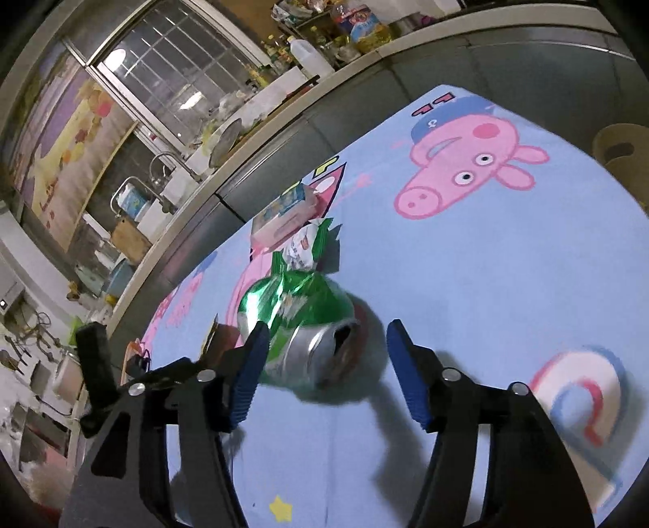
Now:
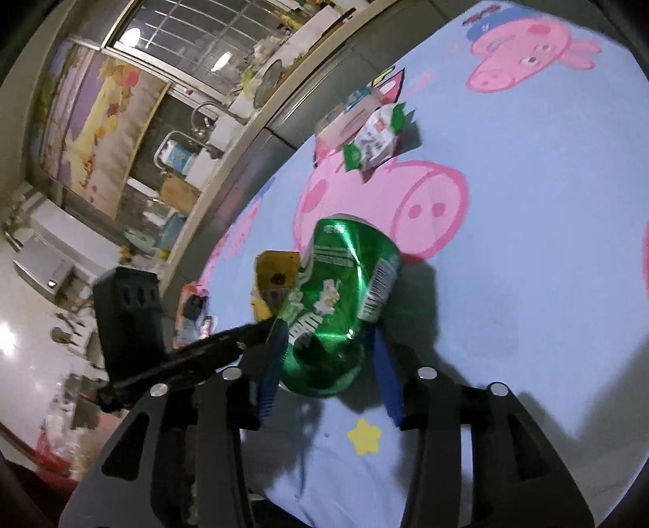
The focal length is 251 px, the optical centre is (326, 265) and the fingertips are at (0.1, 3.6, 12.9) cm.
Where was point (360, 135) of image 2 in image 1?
[288, 248]
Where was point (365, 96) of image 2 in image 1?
[299, 201]
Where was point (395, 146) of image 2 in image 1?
[316, 265]
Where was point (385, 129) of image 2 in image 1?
[308, 249]
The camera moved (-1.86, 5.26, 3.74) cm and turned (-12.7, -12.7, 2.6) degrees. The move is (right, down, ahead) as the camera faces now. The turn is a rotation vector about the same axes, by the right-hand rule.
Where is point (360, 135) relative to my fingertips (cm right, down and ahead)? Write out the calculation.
In image 1: (288, 248)
Lens distortion: too large to triangulate
Estimated depth ≈ 22.9 cm
Right of the camera ≈ 3.5 cm
Down from the camera ≈ -13.3 cm
From the fingertips = (right, down, depth) - fingertips = (3.5, -13.3, 22.9) - (0.1, 3.6, 12.9) = (3.4, -16.9, 10.0) cm
Between the fingers? no
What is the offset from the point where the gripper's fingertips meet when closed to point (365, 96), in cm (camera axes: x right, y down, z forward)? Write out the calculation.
In image 1: (299, 201)
Lens distortion: too large to triangulate
Estimated depth ≈ 24.3 cm
Right of the camera ≈ 4.6 cm
Down from the camera ≈ -19.9 cm
From the fingertips = (right, down, depth) - fingertips = (4.6, -19.9, 24.3) - (0.1, 3.6, 12.9) = (4.5, -23.5, 11.4) cm
Between the fingers? no
